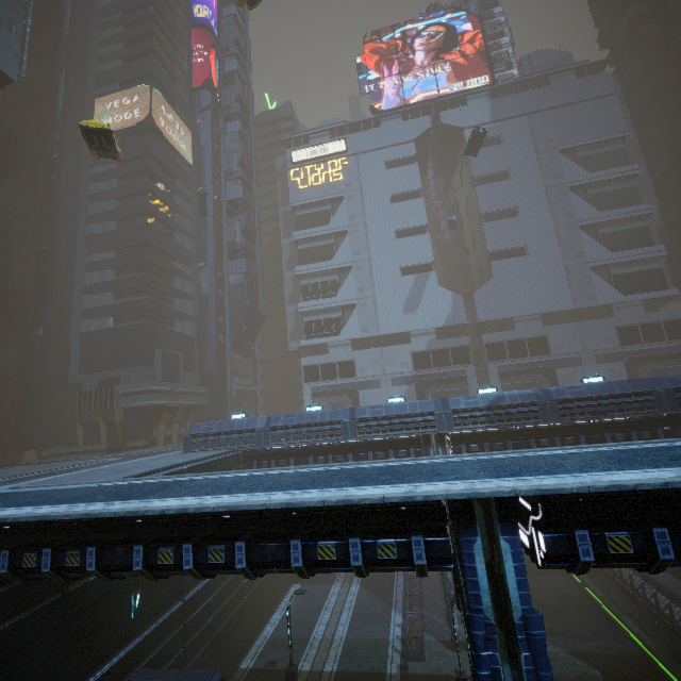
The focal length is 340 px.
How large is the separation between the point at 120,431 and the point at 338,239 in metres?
38.5

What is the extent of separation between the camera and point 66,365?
3700cm

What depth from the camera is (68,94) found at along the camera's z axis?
4209 centimetres

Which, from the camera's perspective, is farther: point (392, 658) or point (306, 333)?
point (306, 333)

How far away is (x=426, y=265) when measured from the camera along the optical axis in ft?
164

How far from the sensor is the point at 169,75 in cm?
4853

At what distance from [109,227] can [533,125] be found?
59.9m

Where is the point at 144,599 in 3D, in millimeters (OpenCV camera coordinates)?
(-8148, 10754, 14133)

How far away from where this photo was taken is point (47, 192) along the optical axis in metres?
39.6

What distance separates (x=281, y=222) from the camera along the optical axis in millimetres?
59094

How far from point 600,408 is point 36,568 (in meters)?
25.4

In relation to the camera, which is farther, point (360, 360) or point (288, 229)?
point (288, 229)

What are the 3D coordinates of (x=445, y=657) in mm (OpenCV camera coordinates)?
(5844, 17650, 18984)

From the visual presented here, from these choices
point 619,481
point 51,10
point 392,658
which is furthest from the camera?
point 51,10

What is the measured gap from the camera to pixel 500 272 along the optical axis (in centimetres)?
4725

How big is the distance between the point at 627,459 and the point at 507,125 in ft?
191

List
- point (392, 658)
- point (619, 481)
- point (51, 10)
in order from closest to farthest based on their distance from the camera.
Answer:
point (619, 481) < point (392, 658) < point (51, 10)

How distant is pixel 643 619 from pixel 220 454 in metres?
28.5

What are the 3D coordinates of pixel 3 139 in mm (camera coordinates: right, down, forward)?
(-37183, -22145, 37594)

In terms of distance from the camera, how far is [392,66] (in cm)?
5678

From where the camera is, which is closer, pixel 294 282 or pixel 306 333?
pixel 306 333

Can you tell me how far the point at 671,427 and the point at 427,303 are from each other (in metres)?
31.6

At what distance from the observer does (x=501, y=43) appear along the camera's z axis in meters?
78.0
